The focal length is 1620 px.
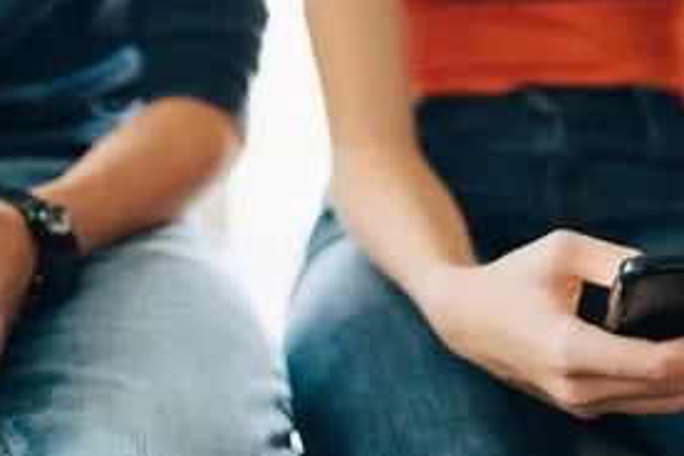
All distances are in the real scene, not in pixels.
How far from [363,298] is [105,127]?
28 cm

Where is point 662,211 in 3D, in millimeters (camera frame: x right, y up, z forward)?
(191, 10, 978)

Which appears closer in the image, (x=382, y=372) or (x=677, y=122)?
(x=382, y=372)

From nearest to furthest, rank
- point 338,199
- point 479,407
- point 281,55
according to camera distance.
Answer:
point 479,407 → point 338,199 → point 281,55

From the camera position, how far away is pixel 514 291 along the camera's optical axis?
80 cm

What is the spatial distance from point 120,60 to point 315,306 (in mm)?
296

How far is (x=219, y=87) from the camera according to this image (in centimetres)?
106

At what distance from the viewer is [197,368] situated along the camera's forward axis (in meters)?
0.84

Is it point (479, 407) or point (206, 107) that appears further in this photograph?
point (206, 107)

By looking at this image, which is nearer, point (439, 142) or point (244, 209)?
point (439, 142)

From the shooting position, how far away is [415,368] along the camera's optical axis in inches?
33.2

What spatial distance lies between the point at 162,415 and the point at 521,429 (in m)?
0.18

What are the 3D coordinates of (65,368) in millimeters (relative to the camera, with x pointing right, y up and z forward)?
(-144, -73, 842)

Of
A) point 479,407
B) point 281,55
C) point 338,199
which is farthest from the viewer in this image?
point 281,55

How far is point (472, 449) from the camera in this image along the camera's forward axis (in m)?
0.79

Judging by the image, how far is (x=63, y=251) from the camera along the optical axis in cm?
92

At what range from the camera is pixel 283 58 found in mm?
1627

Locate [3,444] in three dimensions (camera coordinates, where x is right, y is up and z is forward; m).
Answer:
(-0.17, -0.11, 0.83)

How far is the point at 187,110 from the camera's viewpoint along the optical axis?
1.04m

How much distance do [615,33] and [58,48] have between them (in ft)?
1.20

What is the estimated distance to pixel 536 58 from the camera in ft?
3.39

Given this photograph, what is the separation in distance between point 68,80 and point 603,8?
358 millimetres

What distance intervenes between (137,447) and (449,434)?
0.15 meters
